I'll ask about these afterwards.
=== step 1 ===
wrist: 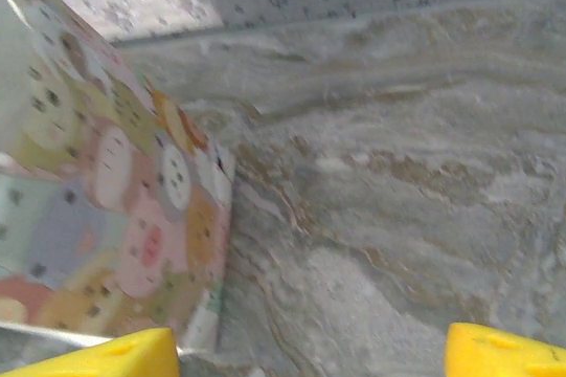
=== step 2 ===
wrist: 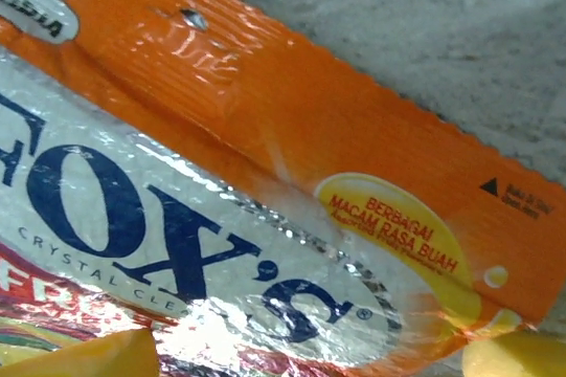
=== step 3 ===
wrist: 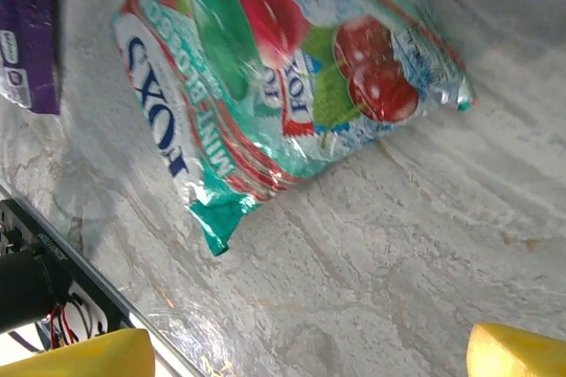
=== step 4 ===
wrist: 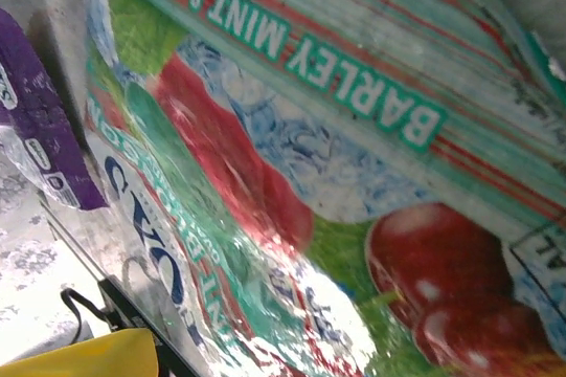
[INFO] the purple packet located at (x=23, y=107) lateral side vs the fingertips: Left
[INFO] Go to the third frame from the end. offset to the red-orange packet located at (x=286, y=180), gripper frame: Left: 0.4 cm, up: 4.5 cm and back: 0.9 cm
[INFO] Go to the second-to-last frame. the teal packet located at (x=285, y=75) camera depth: 14.4 cm
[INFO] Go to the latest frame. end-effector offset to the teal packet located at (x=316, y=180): Right: 0.0 cm, up: 4.8 cm and back: 1.5 cm
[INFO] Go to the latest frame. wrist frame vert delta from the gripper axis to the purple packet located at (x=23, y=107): Up: 1.3 cm
